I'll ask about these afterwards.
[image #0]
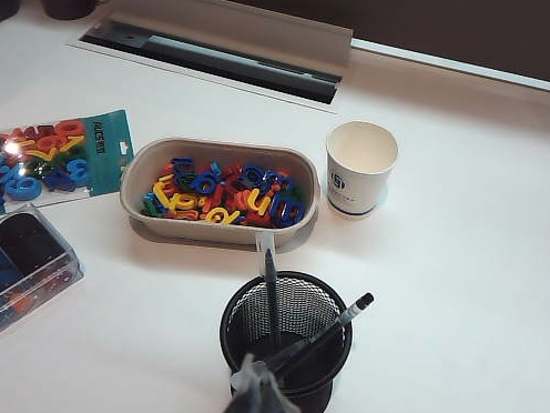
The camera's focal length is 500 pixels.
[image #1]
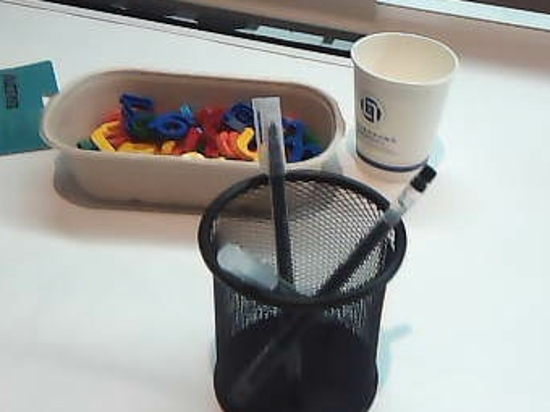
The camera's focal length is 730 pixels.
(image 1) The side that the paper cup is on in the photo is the right.
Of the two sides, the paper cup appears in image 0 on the right.
